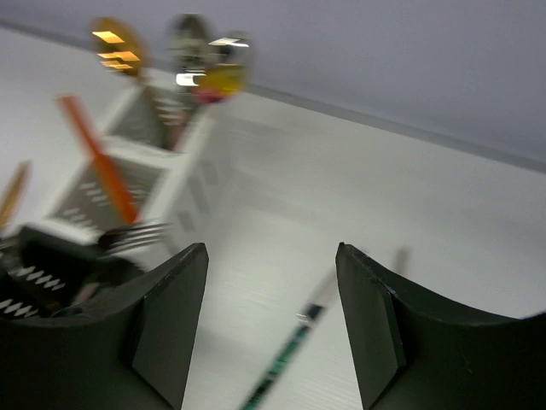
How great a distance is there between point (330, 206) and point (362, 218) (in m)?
0.04

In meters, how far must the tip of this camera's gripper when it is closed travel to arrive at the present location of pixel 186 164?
0.18

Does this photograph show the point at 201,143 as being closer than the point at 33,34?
Yes

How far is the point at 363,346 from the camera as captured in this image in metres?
0.10

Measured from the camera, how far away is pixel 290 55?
48.2 centimetres

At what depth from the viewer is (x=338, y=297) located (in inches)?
14.79

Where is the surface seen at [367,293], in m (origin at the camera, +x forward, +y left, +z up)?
(0.099, -0.029, -0.027)

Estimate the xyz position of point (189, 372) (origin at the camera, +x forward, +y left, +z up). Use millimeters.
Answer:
(340, 82, -172)

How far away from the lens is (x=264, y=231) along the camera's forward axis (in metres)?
0.41

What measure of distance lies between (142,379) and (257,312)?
302 millimetres

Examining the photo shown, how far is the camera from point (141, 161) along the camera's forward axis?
306 mm

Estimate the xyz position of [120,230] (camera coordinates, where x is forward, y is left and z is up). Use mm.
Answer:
(235, 105, -19)

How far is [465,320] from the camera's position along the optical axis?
6.2 centimetres

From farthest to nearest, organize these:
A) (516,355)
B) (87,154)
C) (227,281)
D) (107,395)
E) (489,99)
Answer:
(489,99)
(227,281)
(87,154)
(107,395)
(516,355)

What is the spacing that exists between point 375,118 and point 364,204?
6.18 inches

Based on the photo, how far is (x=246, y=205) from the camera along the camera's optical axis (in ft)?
1.42

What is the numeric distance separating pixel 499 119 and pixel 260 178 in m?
0.33

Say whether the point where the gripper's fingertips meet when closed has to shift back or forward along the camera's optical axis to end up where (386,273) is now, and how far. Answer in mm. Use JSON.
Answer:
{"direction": "back", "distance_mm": 47}

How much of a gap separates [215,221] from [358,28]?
299 mm

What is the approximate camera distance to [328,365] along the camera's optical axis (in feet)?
1.13

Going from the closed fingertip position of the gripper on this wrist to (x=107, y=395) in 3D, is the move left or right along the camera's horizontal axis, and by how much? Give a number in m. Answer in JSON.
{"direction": "left", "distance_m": 0.032}

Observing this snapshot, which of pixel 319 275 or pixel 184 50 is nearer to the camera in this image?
pixel 184 50

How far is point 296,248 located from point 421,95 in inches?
10.87

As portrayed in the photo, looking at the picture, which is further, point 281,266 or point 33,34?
point 33,34

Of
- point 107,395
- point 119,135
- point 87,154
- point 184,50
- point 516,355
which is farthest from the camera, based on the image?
point 119,135

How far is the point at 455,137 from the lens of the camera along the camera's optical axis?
0.50 m

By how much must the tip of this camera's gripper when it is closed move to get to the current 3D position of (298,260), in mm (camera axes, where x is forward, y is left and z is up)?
(248, -33, -46)
